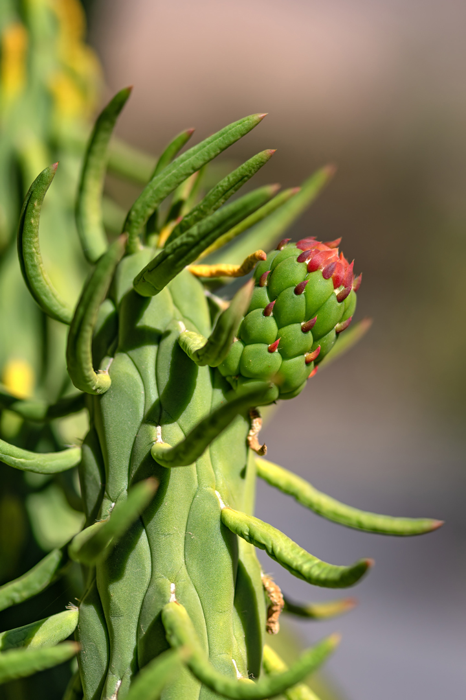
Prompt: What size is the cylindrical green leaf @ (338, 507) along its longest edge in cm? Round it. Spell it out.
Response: four centimetres

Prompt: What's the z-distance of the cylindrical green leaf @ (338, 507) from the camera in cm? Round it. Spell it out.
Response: twenty centimetres

